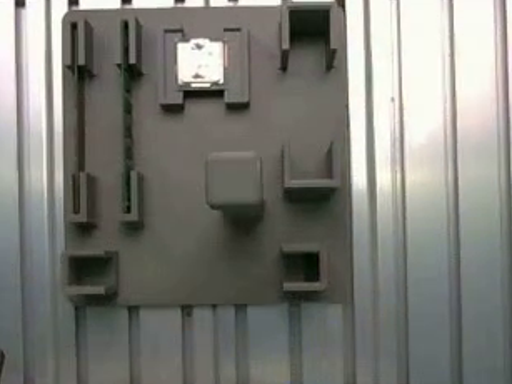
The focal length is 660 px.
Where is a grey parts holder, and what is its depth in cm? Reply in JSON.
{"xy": [207, 197], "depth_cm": 34.4}
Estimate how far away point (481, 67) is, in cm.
49.0
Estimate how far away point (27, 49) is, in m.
0.489
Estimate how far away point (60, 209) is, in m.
0.489
